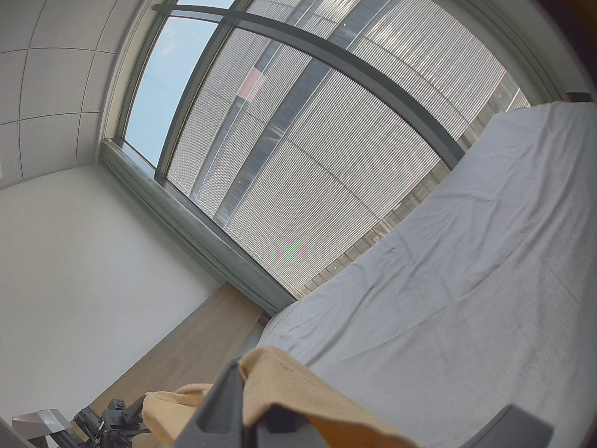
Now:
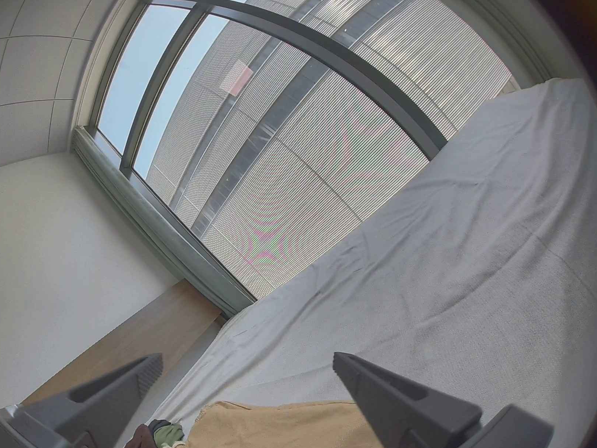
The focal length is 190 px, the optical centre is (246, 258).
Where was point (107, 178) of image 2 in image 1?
[143, 189]
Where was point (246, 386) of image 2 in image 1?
[327, 365]
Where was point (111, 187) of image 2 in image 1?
[147, 197]
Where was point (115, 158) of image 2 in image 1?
[149, 169]
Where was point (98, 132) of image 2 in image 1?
[125, 144]
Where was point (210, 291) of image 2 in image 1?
[254, 293]
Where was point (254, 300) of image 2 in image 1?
[295, 298]
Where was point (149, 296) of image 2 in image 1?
[196, 300]
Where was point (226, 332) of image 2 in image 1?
[274, 328]
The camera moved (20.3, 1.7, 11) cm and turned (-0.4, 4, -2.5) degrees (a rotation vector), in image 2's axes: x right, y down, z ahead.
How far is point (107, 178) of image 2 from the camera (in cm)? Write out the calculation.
Match in image 1: (143, 189)
Lens distortion: too large to triangulate
Depth ≈ 134.7 cm
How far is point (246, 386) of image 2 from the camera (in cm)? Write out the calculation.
Match in image 1: (327, 365)
Lens distortion: too large to triangulate
Depth ≈ 43.0 cm
